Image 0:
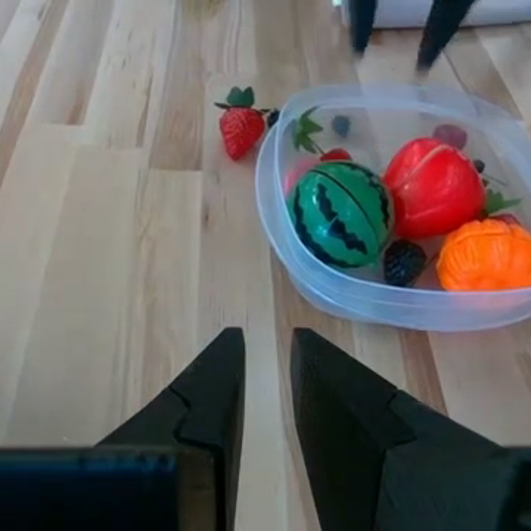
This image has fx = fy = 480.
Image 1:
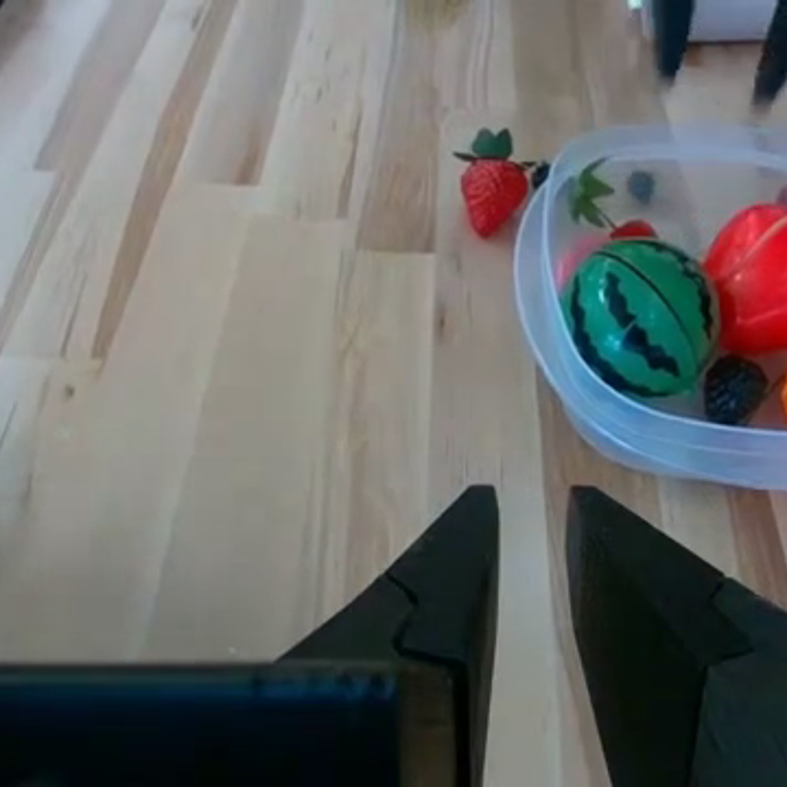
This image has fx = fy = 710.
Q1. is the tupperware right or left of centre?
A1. right

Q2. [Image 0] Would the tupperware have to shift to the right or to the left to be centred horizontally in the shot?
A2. left

